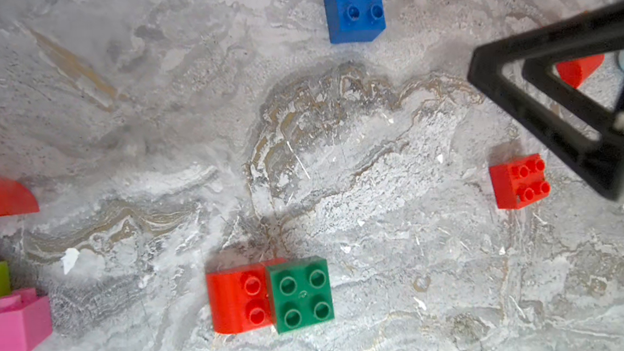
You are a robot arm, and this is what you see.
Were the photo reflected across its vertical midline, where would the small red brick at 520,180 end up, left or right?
left

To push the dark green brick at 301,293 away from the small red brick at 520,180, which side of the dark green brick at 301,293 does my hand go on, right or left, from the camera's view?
right

